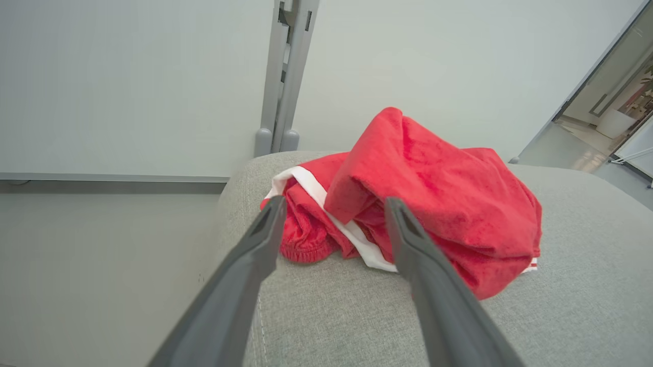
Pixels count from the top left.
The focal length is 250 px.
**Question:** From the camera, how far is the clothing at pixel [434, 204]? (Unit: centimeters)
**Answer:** 17.8 centimeters.

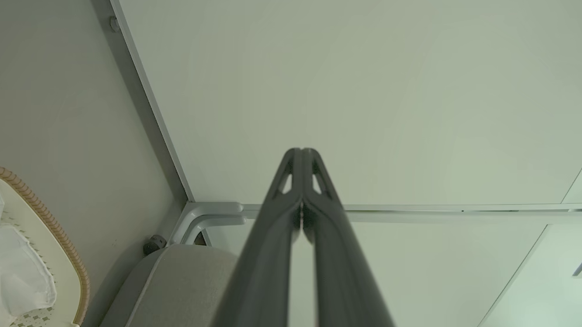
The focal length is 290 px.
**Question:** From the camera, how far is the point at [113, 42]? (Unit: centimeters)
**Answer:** 66.2 centimeters.

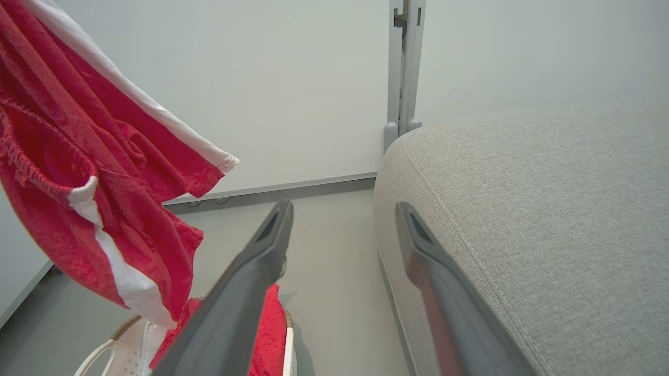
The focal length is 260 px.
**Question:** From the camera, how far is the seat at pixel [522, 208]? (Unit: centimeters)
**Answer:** 25.2 centimeters.

